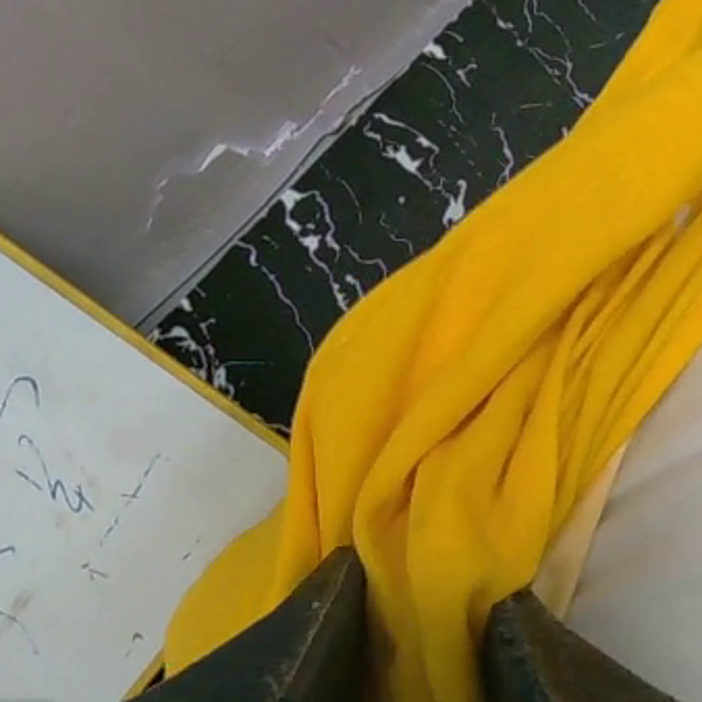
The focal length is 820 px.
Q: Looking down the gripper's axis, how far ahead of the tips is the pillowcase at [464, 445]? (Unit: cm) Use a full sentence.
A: The gripper's remaining advance to be level with the pillowcase at [464, 445] is 1.4cm.
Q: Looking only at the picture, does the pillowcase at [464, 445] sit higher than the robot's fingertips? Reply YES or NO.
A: YES.
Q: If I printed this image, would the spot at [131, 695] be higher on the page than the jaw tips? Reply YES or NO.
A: NO.
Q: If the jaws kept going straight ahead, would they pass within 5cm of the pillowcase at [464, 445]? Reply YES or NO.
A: YES
